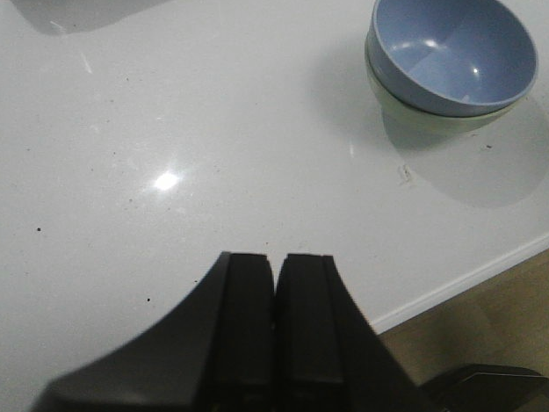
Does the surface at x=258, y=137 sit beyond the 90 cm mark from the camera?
no
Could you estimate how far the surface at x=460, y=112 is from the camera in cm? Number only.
30.7
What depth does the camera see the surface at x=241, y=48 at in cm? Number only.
42.8
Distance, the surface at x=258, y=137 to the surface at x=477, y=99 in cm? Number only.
18.9
